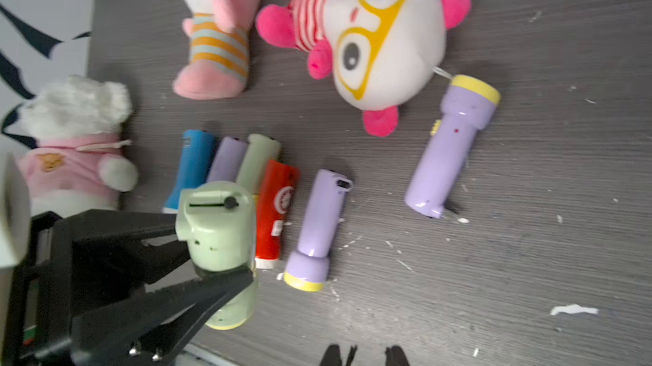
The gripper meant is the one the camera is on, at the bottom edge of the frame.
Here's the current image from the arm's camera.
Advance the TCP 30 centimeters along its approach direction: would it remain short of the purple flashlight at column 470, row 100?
No
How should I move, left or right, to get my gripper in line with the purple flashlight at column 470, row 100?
Right, judging by the image.
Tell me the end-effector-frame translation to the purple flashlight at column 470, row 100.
Go 8.3 centimeters right, 3.0 centimeters up and 20.2 centimeters forward.
